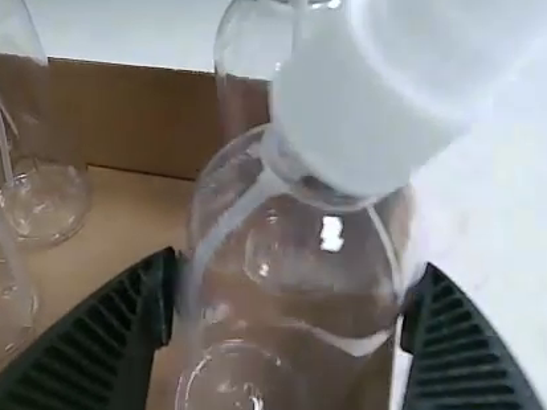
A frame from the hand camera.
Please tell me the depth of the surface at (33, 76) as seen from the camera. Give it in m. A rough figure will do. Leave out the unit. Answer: 0.19
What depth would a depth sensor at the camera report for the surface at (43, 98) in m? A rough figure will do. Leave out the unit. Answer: 0.20
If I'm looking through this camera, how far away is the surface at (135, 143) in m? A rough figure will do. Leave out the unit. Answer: 0.24
